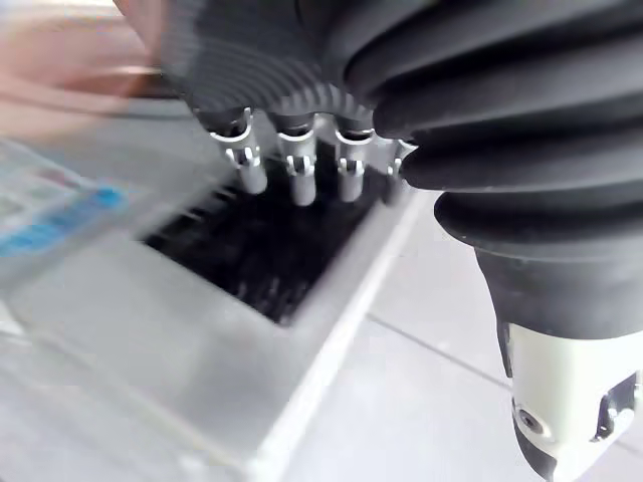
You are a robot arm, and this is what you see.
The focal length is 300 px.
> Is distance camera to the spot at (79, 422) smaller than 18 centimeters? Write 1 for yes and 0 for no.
1
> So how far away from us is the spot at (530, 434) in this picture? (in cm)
~6.8 centimeters
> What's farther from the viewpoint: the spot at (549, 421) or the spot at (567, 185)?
the spot at (549, 421)
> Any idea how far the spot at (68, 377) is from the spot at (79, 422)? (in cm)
~1.5 centimeters
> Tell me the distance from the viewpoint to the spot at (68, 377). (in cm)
~10.1 centimeters
